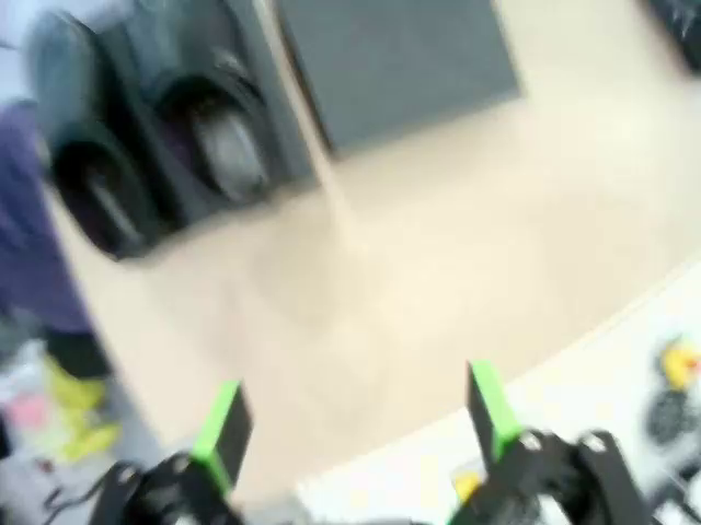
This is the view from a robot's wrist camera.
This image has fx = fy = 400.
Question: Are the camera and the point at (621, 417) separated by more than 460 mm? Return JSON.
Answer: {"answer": true}

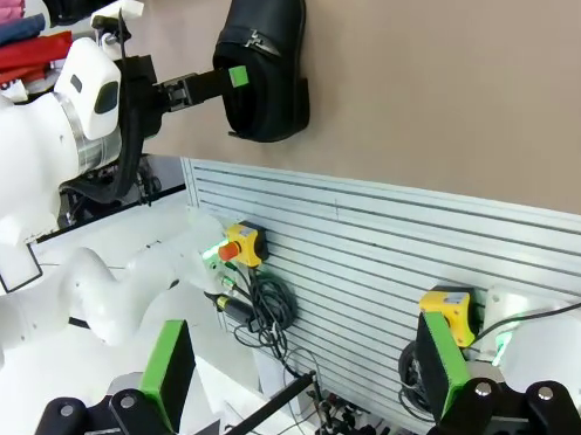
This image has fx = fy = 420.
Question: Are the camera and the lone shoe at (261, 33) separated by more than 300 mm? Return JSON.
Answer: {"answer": true}

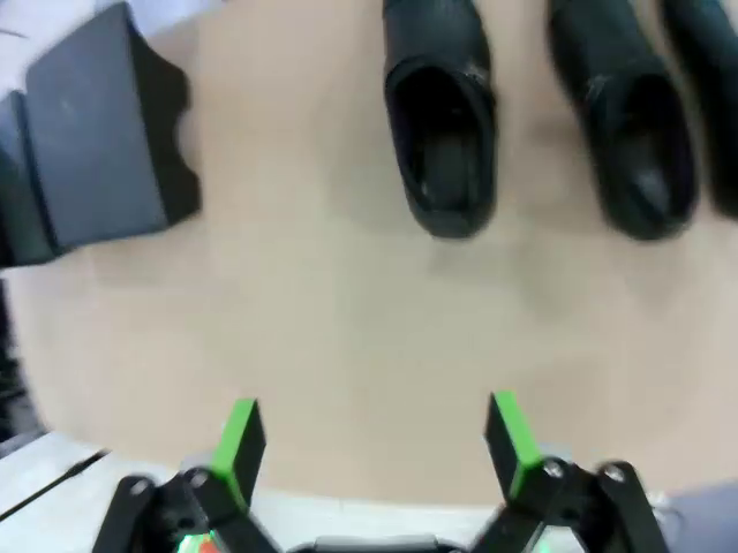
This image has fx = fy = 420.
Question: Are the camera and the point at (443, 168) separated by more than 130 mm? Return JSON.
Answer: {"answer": true}

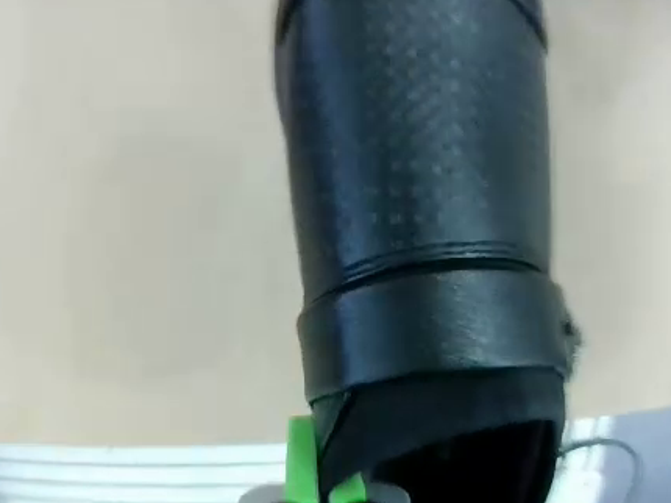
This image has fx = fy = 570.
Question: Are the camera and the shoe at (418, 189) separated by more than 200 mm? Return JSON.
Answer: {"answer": false}

